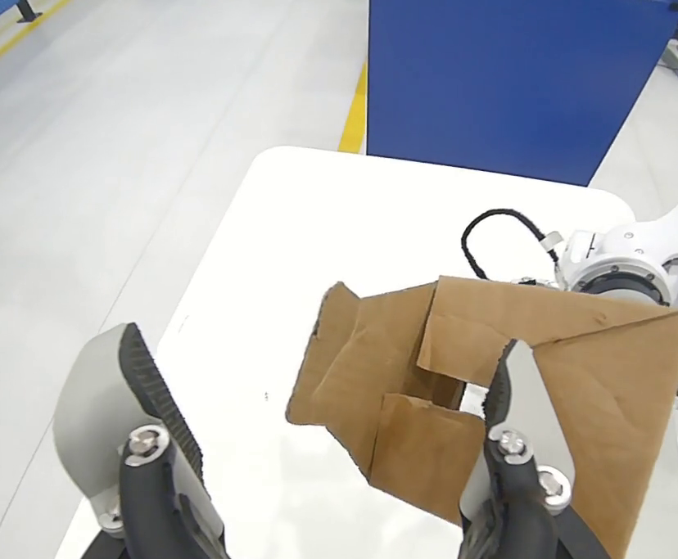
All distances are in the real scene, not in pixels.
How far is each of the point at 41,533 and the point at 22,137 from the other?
189.5 centimetres

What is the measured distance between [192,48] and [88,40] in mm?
737

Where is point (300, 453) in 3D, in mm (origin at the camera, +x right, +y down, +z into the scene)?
(-41, 178, 383)

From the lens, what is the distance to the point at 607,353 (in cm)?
13.7

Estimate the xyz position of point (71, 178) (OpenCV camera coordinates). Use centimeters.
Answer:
(-116.1, -43.7, 178.2)

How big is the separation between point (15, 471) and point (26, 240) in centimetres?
93.1

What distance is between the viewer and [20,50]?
2611 mm

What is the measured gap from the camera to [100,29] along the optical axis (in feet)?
8.905

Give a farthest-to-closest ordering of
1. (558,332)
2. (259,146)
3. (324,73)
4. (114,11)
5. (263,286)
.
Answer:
(114,11) → (324,73) → (259,146) → (263,286) → (558,332)

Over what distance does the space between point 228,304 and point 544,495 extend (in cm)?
46.5

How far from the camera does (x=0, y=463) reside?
102.7cm

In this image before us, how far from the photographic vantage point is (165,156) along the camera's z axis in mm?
1849

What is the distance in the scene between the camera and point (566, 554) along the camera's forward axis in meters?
0.074

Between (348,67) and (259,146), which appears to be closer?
(259,146)

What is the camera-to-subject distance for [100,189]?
5.661 ft

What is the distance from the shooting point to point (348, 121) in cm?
197.0

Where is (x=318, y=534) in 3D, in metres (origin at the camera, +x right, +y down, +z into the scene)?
(-0.020, 0.238, 0.334)

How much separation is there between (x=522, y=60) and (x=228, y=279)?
2.676ft

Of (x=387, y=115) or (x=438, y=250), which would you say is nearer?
(x=438, y=250)

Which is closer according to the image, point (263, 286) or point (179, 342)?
point (179, 342)

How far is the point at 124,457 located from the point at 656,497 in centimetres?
48.0

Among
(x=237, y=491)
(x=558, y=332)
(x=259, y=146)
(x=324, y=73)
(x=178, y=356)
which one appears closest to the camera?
(x=558, y=332)

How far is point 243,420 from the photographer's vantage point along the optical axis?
0.408 metres
